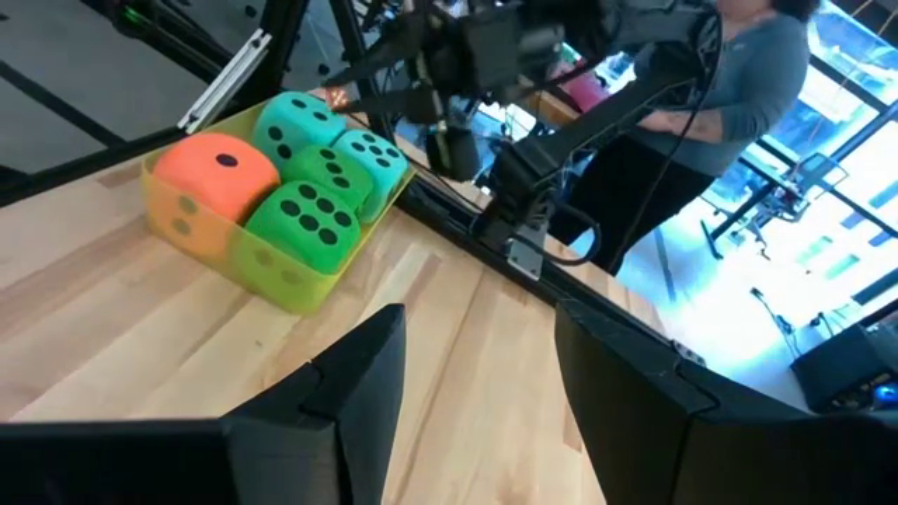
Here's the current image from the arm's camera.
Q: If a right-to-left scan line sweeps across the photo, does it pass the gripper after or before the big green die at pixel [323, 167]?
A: before
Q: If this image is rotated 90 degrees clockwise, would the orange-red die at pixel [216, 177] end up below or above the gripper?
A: above
